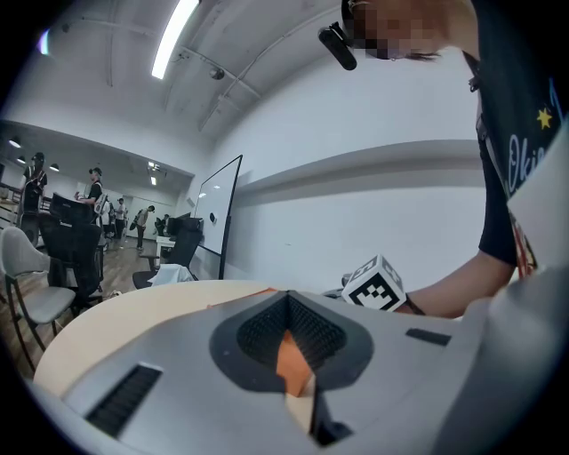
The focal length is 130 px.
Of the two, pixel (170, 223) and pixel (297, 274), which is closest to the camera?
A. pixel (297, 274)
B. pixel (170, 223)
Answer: A
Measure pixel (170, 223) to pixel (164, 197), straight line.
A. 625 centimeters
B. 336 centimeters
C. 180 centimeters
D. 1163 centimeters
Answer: C
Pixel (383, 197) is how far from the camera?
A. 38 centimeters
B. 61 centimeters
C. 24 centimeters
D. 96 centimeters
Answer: B
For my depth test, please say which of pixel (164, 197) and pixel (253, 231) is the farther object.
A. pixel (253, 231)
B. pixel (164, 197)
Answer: B
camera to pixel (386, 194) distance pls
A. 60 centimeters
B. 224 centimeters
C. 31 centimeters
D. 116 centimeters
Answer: A
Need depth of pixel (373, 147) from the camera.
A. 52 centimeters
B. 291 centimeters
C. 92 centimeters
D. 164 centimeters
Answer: A
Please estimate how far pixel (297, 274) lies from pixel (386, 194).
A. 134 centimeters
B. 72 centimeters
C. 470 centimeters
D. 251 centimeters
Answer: B
